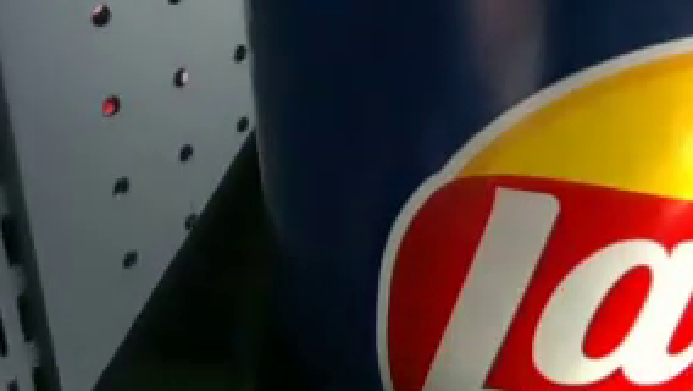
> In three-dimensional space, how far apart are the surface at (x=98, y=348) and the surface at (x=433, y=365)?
approx 21.9 centimeters
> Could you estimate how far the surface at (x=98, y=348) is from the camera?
About 26.6 centimeters.
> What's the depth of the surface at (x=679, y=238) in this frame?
The depth is 5.8 centimeters.
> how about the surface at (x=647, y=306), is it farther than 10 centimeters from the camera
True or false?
False.
